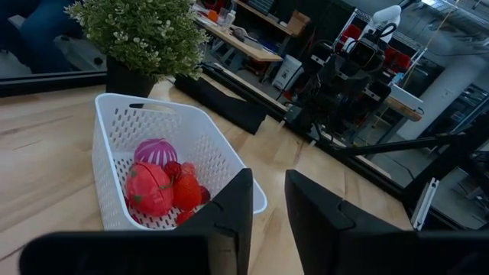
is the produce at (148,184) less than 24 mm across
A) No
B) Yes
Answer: A) No
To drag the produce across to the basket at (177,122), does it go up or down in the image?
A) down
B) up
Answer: B) up
